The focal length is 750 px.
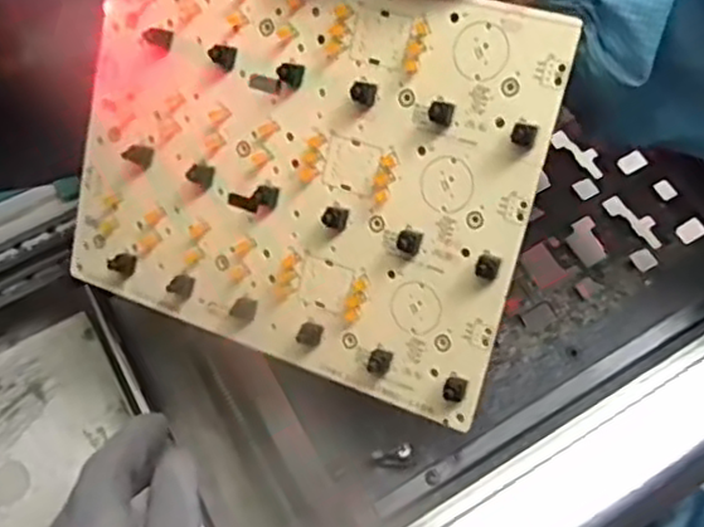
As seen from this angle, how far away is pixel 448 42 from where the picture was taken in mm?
290

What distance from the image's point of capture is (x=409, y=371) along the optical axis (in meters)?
0.31

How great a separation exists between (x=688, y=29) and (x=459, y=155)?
10.0 cm

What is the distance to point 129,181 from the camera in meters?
0.37

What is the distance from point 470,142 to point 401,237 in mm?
48

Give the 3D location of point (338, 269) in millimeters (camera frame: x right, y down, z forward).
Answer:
(-5, 3, 324)

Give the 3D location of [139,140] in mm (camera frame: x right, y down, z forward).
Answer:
(-98, -57, 362)

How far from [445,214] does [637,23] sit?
0.10 m

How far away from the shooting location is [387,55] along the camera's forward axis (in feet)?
0.99

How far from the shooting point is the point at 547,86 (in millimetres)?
276

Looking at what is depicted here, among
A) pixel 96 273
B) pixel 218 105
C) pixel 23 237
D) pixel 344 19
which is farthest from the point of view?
pixel 23 237

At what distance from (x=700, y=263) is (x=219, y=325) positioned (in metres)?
0.25

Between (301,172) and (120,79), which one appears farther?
(120,79)

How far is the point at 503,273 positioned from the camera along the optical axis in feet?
0.96

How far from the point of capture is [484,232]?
0.961ft

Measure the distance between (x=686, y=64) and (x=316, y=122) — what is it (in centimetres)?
15.4

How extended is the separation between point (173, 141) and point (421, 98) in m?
0.12

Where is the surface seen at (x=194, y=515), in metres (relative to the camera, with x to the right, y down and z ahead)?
(-0.066, 0.107, 0.329)

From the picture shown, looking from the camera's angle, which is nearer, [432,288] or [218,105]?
[432,288]

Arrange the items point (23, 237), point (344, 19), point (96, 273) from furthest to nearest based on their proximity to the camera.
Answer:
point (23, 237), point (96, 273), point (344, 19)

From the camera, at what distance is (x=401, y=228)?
0.31 meters

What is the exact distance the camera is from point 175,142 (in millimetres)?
353

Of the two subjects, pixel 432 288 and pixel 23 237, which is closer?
pixel 432 288
